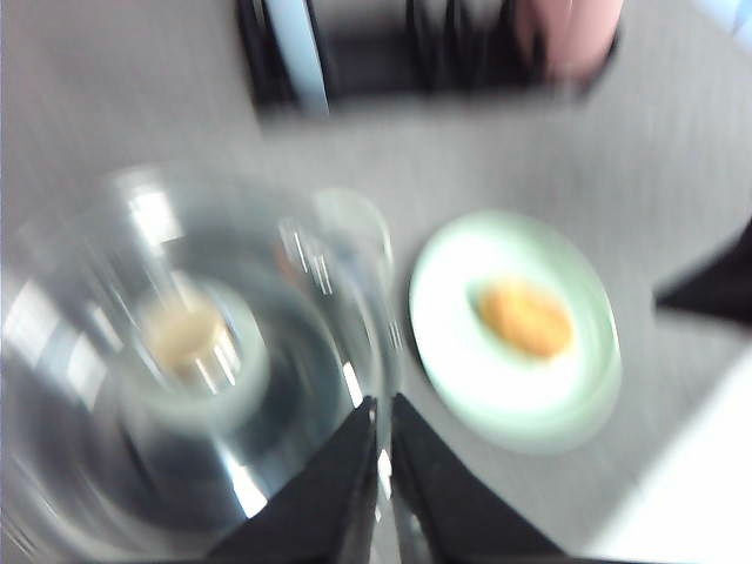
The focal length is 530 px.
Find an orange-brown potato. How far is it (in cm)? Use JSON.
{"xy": [525, 319], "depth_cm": 47.2}
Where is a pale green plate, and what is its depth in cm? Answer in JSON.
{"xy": [460, 341], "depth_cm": 51.7}
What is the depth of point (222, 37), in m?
0.616
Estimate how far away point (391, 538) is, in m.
0.431
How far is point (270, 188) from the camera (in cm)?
54.7
